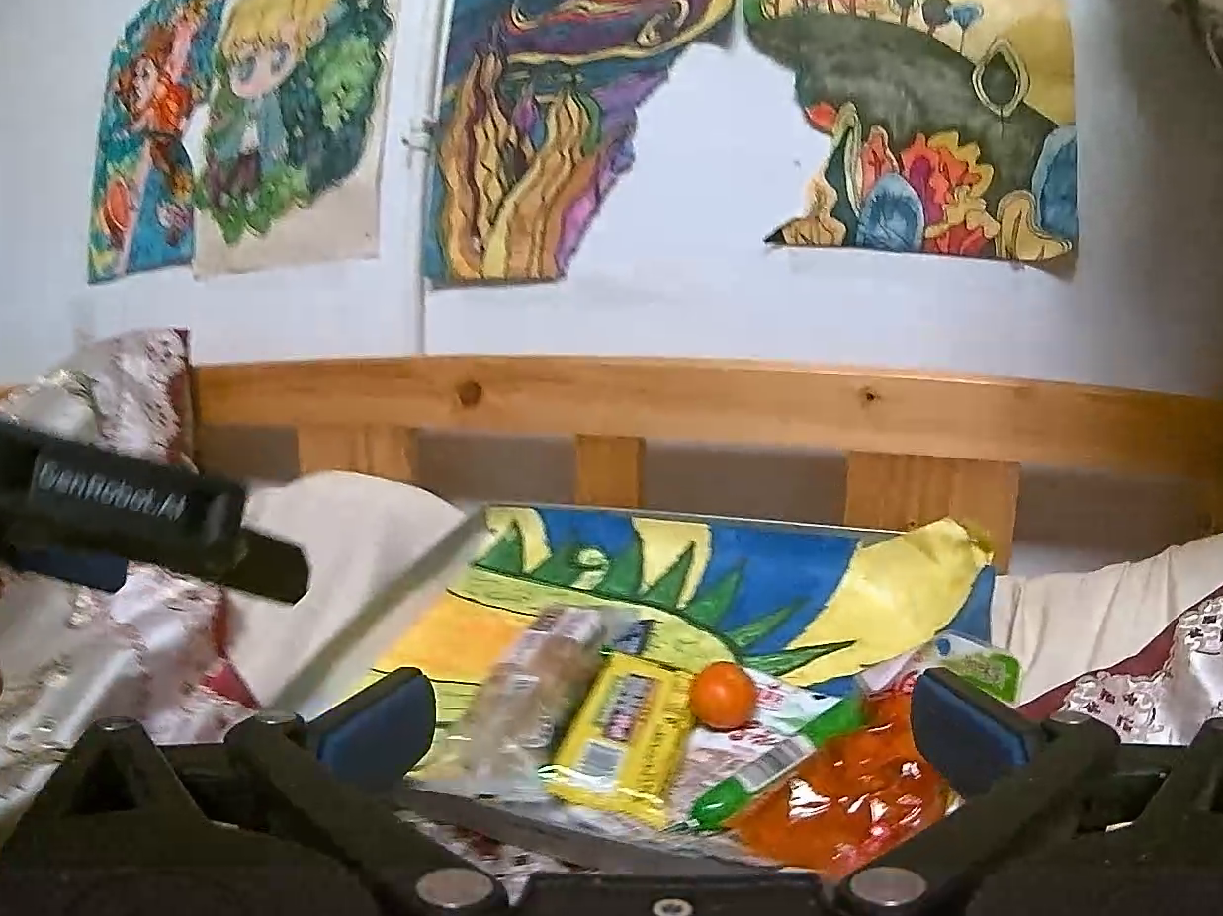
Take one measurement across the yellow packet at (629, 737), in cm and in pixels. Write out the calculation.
True span ~ 5.1 cm
Edges: (573, 722), (682, 752)
Span in the image = sqrt((682 - 573)**2 + (752 - 722)**2) = 113 px
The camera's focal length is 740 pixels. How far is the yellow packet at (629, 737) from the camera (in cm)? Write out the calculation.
Distance = focal length * true span / span in the image = 740 * 5.1 / 113 = 33.4 cm
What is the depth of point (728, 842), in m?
0.262
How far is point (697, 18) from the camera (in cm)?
49.8
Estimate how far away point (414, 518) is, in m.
0.523
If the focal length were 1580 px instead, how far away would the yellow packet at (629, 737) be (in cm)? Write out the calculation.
Distance = focal length * true span / span in the image = 1580 * 5.1 / 113 = 71.3 cm
